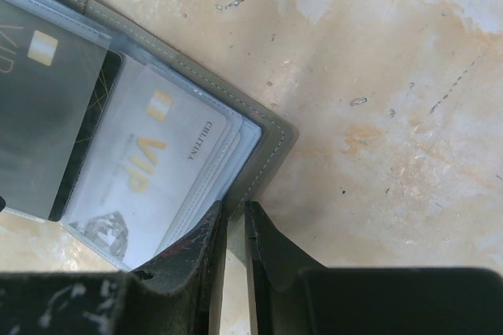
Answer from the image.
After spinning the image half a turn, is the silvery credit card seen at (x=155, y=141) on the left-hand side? No.
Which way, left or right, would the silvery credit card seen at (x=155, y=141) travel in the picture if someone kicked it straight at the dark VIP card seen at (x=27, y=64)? Left.
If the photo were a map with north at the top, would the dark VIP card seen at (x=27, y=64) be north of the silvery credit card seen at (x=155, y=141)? Yes.
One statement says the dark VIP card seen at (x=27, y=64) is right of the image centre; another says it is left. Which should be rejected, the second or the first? The first.
